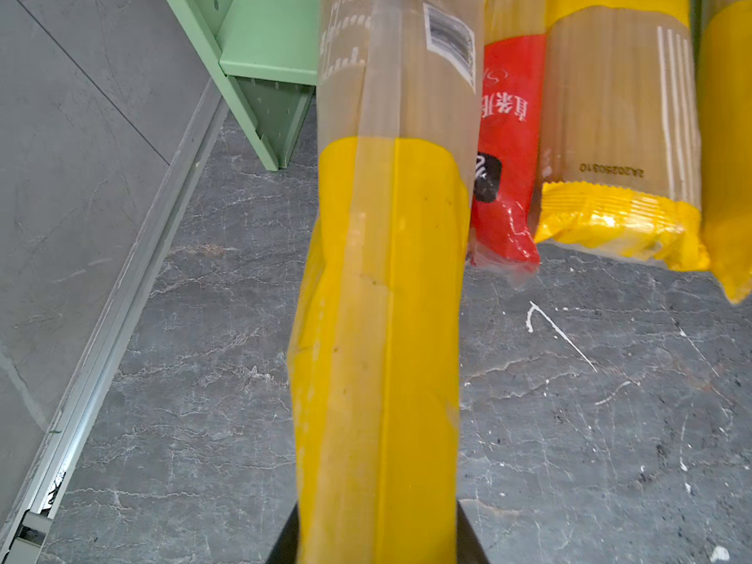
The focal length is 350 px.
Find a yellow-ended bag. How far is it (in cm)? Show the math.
Position in the image: (617, 124)
Edge pixels: (541, 133), (698, 133)
Apparent span = 698 - 541 = 157 px
Physical span ~ 7.0 cm
Depth = focal length * physical span / apparent span = 350 * 7.0 / 157 = 15.6 cm
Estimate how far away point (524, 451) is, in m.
0.261
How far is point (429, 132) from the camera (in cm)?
10.4
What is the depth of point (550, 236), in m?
0.156
